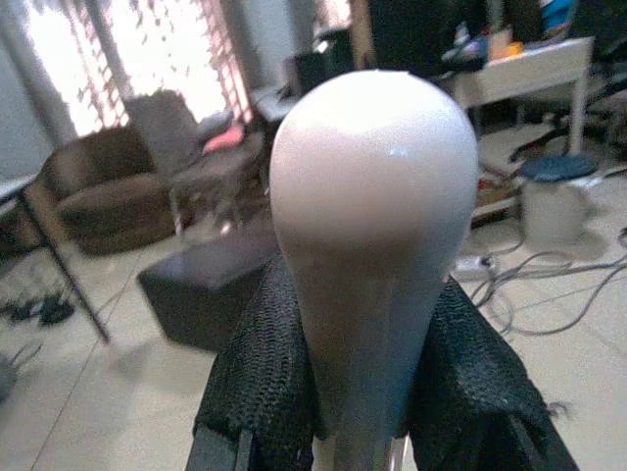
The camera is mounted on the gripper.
[INFO] viewer distance to point (x=289, y=326) (inches): 2.5
[INFO] depth at point (x=426, y=384) (inches): 2.6
[INFO] point (x=569, y=326)–point (x=429, y=316) distance (inches): 48.3
